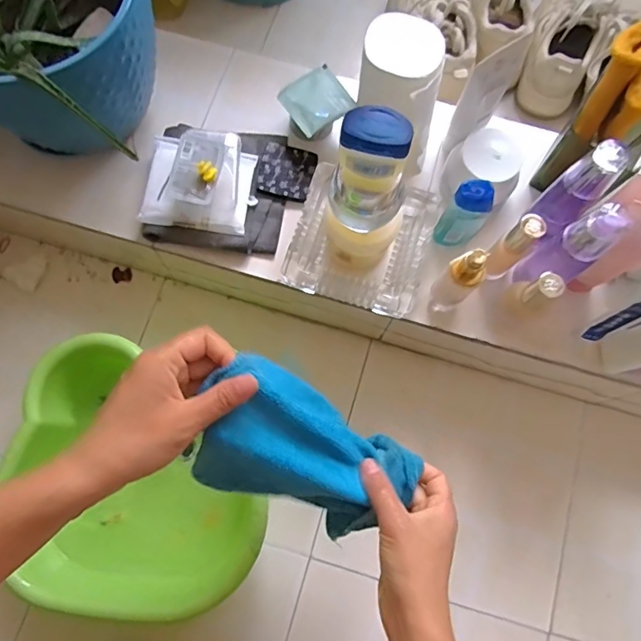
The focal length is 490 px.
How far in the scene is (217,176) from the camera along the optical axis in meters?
0.534

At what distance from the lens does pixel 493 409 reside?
641 mm

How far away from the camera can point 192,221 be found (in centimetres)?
56.1

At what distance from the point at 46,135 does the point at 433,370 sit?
1.727ft

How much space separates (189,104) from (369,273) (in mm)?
310

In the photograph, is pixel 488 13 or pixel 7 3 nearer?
pixel 7 3

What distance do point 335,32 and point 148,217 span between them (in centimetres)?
45.0

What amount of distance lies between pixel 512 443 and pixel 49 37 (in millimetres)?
681

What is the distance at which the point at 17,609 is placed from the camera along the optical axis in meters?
0.544

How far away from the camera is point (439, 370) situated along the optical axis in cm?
64.5

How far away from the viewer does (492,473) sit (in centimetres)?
61.7

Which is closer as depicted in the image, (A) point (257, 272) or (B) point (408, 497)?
(B) point (408, 497)

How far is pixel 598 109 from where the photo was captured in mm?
509

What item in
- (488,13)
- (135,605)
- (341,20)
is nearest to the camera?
(135,605)

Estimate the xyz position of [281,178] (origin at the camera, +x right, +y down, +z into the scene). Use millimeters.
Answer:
(-47, -169, 582)

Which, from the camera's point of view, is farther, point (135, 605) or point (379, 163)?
point (135, 605)

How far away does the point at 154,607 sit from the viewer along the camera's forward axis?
520mm

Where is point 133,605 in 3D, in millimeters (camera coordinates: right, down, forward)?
(-198, 301, 519)

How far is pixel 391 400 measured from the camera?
2.072ft

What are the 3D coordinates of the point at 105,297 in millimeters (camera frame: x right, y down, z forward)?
(-290, -31, 660)

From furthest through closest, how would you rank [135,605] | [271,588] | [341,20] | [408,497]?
[341,20] > [271,588] > [135,605] > [408,497]

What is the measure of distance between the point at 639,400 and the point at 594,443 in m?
0.075

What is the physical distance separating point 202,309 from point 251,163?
206mm
